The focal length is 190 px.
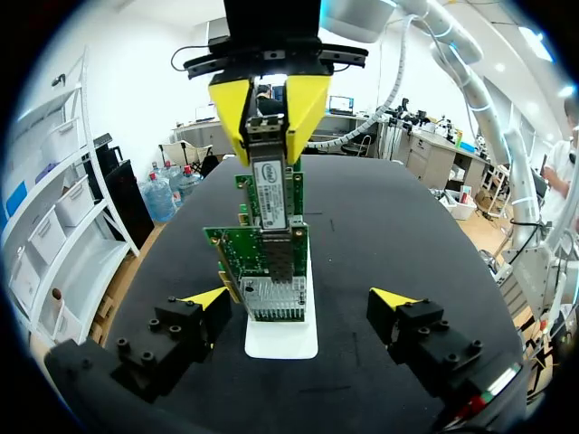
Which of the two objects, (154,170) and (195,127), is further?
(195,127)

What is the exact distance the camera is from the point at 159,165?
1918 mm

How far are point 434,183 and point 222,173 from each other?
6.847ft

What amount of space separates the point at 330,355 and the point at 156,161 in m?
2.646

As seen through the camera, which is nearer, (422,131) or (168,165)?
(168,165)

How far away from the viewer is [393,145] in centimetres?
204.7

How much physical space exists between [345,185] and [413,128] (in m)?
1.939

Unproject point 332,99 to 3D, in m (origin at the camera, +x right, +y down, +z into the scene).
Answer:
(0.474, -1.704, 2.231)

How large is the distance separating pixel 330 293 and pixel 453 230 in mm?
352

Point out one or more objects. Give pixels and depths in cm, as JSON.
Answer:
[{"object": "silver optical module", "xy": [272, 181], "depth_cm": 9.1}, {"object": "metal port", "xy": [278, 262], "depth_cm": 11.5}, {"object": "white stand", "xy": [282, 337], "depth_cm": 18.3}]

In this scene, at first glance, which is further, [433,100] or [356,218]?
[433,100]

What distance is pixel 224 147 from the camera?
2940 mm

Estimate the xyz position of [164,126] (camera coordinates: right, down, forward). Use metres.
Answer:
(-1.797, -1.273, 1.840)

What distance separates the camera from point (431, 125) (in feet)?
6.595

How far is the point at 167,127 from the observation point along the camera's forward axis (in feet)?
6.303

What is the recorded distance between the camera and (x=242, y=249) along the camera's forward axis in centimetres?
12.0

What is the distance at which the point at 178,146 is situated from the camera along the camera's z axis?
1.612 meters

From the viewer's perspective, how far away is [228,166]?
1.924 feet
